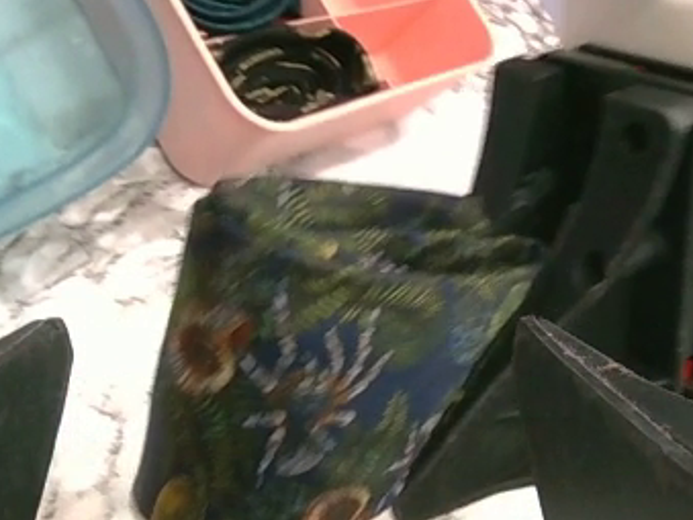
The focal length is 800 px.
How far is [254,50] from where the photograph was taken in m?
0.43

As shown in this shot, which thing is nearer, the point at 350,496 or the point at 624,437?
the point at 624,437

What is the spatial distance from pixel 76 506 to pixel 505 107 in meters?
0.26

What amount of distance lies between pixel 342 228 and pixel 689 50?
0.10 metres

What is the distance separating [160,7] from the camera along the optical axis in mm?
386

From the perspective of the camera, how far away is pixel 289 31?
0.44m

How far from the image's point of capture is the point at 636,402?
102 mm

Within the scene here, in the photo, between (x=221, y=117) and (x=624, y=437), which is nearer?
(x=624, y=437)

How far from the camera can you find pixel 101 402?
0.37 m

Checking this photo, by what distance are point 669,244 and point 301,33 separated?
0.29 m

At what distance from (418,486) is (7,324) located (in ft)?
0.78

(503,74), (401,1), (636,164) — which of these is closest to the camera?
(636,164)

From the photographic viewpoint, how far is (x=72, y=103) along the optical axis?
0.42 m

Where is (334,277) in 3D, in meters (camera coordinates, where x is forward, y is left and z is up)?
(0.154, 0.002, -0.003)

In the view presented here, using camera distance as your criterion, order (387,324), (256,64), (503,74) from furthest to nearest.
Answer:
(256,64), (503,74), (387,324)

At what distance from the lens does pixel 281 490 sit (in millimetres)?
169

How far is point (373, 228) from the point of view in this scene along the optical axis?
18.6cm

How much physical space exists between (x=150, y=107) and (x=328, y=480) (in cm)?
22.8

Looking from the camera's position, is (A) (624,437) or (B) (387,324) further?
(B) (387,324)

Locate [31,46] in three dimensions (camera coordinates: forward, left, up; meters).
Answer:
(0.422, 0.170, 0.115)

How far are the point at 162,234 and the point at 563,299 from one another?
27.4cm

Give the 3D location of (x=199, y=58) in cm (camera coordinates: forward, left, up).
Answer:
(37.9, 7.1, 9.7)

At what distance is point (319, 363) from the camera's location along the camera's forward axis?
0.16 metres
